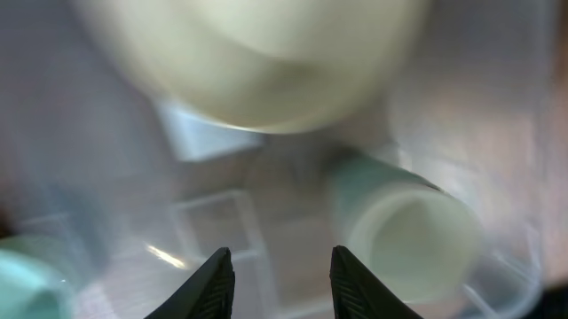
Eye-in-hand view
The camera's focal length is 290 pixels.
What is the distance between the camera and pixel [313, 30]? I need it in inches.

9.2 inches

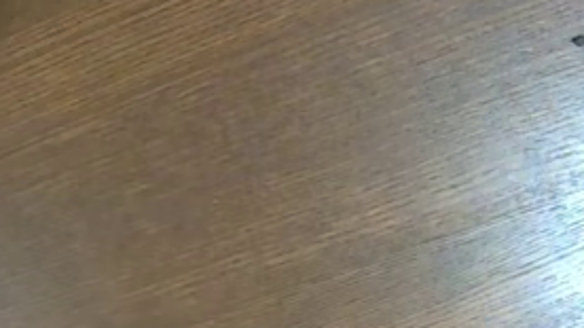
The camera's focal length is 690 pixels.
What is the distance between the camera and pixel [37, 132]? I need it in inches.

9.9 inches

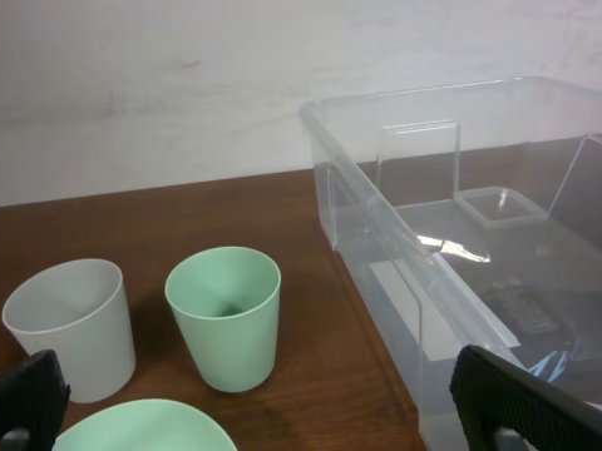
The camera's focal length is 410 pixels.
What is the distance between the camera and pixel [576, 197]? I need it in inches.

15.9 inches

